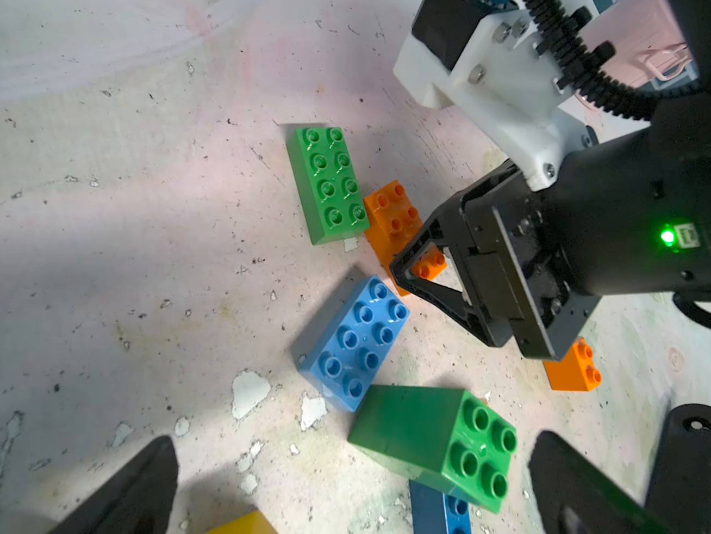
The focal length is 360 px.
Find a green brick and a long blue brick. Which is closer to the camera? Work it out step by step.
Green brick: pixel (317, 149), depth ≈ 21.8 cm
Long blue brick: pixel (342, 362), depth ≈ 18.6 cm
Compare the depths: 18.6 < 21.8
Answer: long blue brick
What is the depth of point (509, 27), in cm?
14.0
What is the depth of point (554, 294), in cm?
14.0
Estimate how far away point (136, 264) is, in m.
0.174
